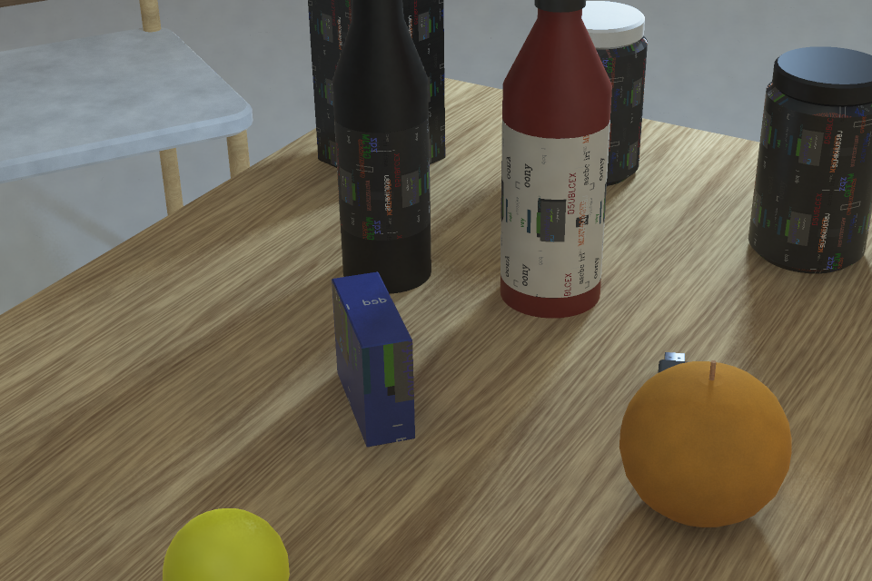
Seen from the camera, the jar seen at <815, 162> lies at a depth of 0.830 m.
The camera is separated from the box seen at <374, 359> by 0.689 m.
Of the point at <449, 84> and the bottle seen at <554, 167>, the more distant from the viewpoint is the point at <449, 84>.
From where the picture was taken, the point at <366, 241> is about 0.843 m away.
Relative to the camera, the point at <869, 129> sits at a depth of 0.821 m.
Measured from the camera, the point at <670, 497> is 0.624 m away.
